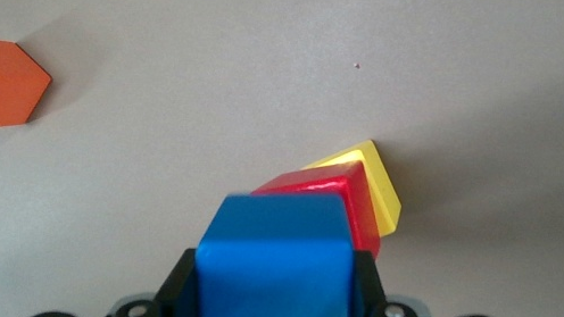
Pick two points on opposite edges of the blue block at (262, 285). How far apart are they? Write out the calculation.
Actual size ≈ 4.7 cm
Opposite edges: (199, 286), (351, 284)
Apparent size = √((351 − 199)² + (286 − 284)²) = 152 px
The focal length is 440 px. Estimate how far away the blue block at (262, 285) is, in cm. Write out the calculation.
Depth = focal length × actual size ÷ apparent size = 440 × 4.7 ÷ 152 = 13.6 cm
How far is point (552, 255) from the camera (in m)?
0.27
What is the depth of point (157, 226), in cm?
33.8
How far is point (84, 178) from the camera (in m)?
0.35
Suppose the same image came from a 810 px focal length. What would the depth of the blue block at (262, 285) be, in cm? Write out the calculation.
Depth = focal length × actual size ÷ apparent size = 810 × 4.7 ÷ 152 = 25.0 cm
